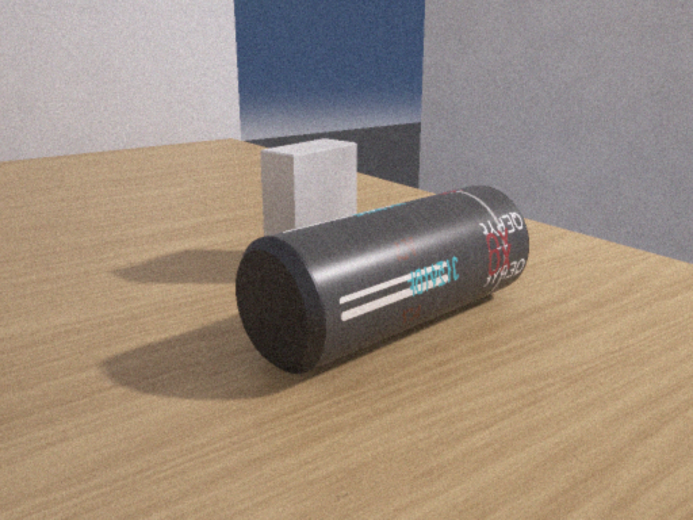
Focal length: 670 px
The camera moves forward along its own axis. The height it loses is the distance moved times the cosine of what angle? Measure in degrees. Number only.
71

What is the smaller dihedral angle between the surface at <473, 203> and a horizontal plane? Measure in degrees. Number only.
24

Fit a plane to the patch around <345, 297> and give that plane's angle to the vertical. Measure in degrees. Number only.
18

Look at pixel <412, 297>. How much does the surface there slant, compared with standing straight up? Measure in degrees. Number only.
2

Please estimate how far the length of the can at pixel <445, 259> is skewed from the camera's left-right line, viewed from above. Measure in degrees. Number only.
42

